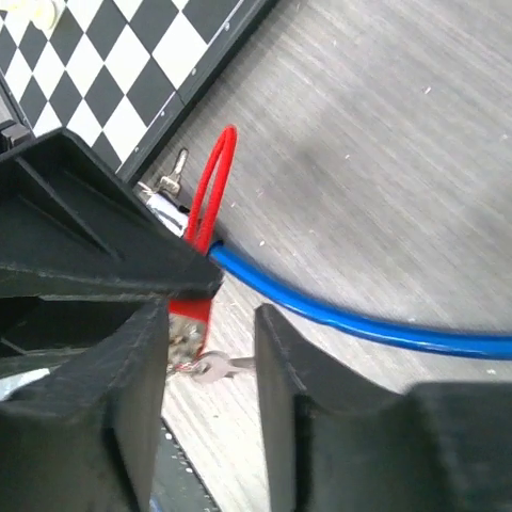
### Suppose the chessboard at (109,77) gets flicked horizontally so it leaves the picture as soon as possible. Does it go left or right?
Left

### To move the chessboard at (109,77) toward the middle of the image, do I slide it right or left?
Right

